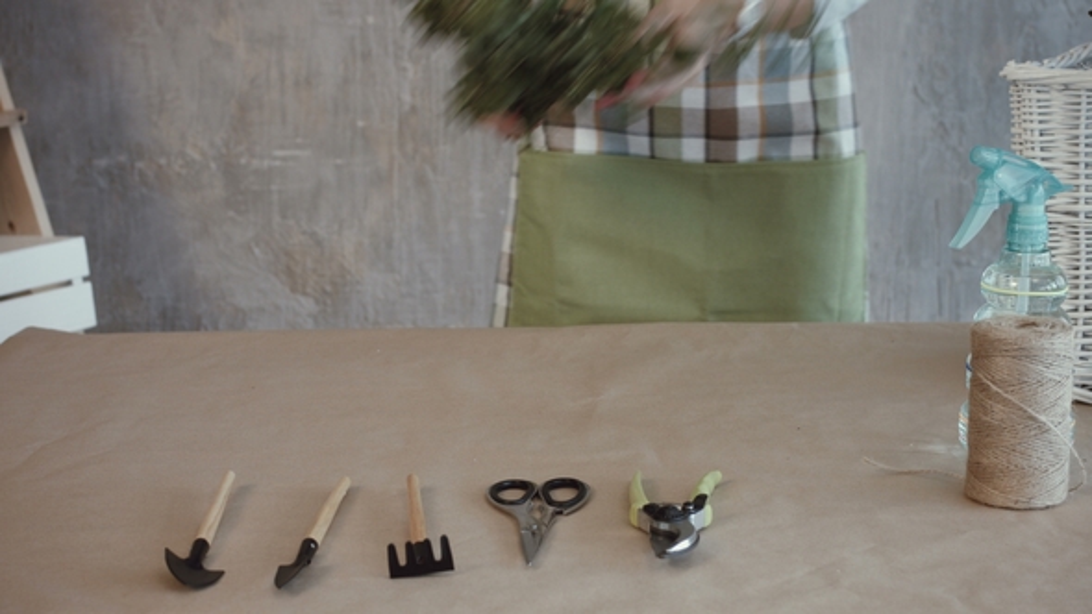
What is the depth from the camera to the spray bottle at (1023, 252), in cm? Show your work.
Opposite edges: (980, 145), (980, 320)
True span across the view ≈ 14.0 cm
Span in the image = 320 − 145 = 175 px
Focal length ≈ 1090 px
Distance from the camera = focal length × true span / span in the image = 1090 × 14.0 / 175 = 87.2 cm
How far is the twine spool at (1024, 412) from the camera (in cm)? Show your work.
Opposite edges: (1024, 316), (1017, 509)
True span across the view ≈ 13.6 cm
Span in the image = √((1024 − 1017)² + (509 − 316)²) = 193 px
Distance from the camera = focal length × true span / span in the image = 1090 × 13.6 / 193 = 76.8 cm
